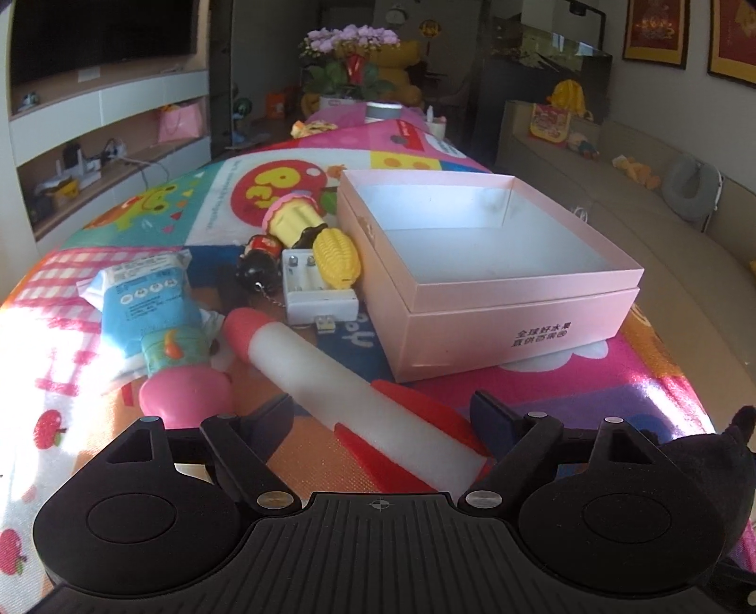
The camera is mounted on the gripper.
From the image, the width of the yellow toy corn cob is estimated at 3 centimetres.
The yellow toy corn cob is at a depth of 24 centimetres.
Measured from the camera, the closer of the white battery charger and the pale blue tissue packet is the pale blue tissue packet.
